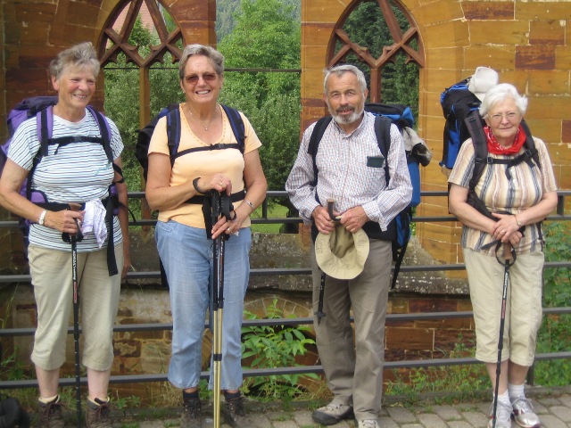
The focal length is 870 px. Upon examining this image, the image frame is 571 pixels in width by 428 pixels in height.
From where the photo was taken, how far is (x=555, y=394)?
479 centimetres

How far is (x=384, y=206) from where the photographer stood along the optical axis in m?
3.94

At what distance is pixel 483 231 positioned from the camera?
13.4 ft

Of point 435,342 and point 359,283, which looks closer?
point 359,283

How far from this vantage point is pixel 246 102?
21.3m

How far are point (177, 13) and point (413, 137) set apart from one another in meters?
5.66

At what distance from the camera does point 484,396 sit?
4695 mm

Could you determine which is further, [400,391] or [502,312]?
[400,391]

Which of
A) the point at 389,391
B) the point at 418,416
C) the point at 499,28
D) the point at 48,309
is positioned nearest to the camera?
the point at 48,309

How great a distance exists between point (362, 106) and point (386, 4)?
576cm

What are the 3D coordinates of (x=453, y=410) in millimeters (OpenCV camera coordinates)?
(890, 1042, 4582)

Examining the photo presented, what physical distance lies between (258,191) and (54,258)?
37.5 inches

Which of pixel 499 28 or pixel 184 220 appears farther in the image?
pixel 499 28

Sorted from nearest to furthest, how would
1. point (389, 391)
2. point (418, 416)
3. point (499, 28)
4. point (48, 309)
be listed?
1. point (48, 309)
2. point (418, 416)
3. point (389, 391)
4. point (499, 28)

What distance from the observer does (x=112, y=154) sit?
389 centimetres

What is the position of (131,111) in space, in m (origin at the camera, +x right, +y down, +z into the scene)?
(-3.38, -2.24, 18.98)

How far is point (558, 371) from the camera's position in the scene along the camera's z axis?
5.41 meters

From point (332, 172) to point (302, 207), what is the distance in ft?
0.73

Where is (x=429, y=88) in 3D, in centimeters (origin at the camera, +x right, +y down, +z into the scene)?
(150, -130, 900)

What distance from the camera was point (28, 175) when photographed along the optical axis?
3734mm

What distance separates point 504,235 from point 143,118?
6.24 meters

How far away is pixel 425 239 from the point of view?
920 cm

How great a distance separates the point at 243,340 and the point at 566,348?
2.73 meters
